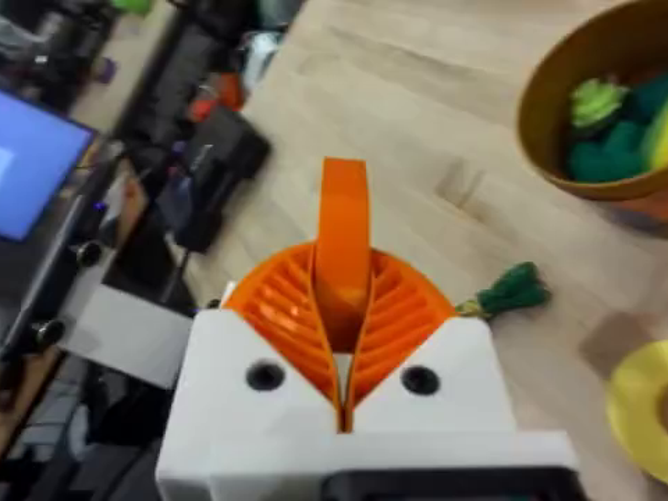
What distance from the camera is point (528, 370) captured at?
1.343ft

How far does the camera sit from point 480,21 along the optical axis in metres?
0.605

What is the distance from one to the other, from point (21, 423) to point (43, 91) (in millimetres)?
2273

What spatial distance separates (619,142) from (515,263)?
130mm

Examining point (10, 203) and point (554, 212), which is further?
point (10, 203)

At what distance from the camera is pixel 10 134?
51.61 inches

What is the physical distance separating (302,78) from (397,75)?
0.776ft

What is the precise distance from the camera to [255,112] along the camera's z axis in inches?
37.03

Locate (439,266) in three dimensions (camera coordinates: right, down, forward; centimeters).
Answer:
(10.5, 1.6, 51.0)

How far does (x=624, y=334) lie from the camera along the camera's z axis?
37.1cm

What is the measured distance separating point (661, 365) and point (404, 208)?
0.302 metres

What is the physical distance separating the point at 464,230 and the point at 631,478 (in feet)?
0.817

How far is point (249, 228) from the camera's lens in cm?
79.4

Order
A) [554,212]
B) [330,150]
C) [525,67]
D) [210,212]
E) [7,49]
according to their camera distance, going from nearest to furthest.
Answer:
[554,212], [525,67], [330,150], [210,212], [7,49]

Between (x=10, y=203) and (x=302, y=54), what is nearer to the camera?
(x=302, y=54)

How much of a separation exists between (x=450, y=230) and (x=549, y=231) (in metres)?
0.102

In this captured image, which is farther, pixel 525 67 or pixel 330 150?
pixel 330 150

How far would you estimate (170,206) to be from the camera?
89.3 centimetres

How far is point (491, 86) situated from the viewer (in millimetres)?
556

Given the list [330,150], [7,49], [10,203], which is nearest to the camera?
[330,150]

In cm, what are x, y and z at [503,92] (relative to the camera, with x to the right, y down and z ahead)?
(17.9, -16.8, 54.1)

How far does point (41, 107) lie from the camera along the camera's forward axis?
1.317m

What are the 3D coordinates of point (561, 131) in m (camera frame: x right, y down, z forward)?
(0.181, -0.095, 0.407)
